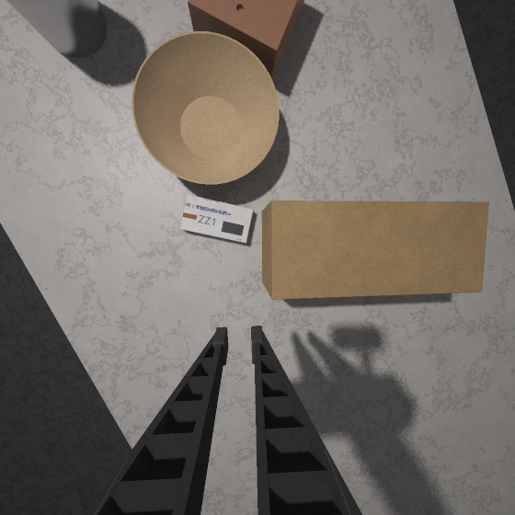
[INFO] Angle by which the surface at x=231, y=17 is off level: 0 deg
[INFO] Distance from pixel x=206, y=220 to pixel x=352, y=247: 19.5 cm
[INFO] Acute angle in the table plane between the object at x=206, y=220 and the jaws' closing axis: 14 deg
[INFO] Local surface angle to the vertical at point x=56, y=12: 1 deg
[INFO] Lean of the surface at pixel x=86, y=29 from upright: 2 deg
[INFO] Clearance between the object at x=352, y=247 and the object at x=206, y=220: 1.4 cm
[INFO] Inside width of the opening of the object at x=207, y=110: 17.0 cm
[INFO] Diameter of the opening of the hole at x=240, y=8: 0.8 cm
